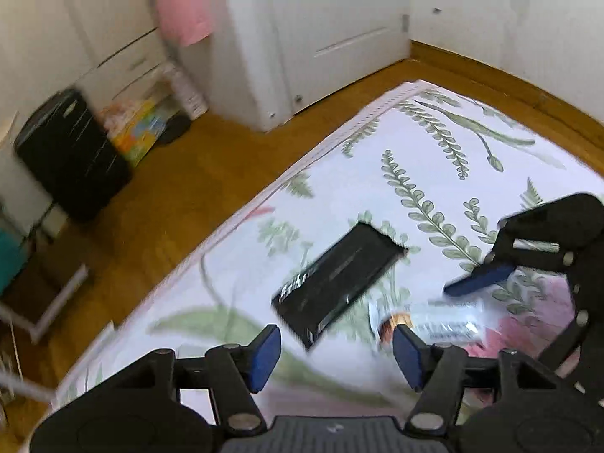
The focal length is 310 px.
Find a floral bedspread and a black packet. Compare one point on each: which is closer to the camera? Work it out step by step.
Floral bedspread: pixel (430, 165), depth ≈ 35.4 cm
Black packet: pixel (319, 295), depth ≈ 27.0 cm
Compare the depths: 27.0 < 35.4
Closer: black packet
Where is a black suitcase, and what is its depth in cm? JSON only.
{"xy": [84, 176], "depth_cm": 91.1}
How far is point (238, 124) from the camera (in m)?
1.225
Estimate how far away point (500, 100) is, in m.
1.193
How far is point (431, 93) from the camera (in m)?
0.455
